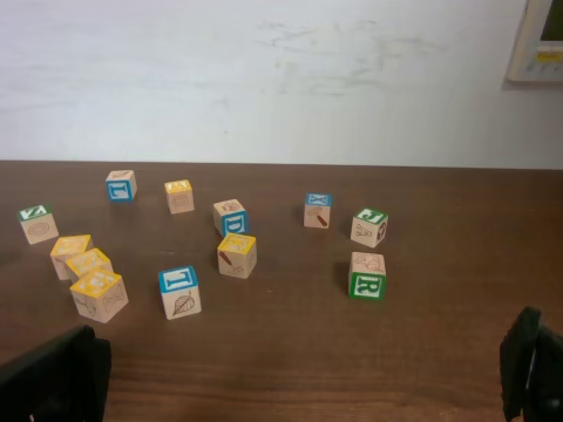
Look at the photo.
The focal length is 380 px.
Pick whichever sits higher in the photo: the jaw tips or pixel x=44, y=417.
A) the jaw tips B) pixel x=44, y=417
A
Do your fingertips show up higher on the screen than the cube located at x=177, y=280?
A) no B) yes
A
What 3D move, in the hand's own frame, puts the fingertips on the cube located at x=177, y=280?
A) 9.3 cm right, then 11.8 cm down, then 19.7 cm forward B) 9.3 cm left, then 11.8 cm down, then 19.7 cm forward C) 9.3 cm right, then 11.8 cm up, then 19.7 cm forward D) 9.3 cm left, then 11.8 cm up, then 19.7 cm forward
B
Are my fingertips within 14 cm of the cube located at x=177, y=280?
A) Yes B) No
B
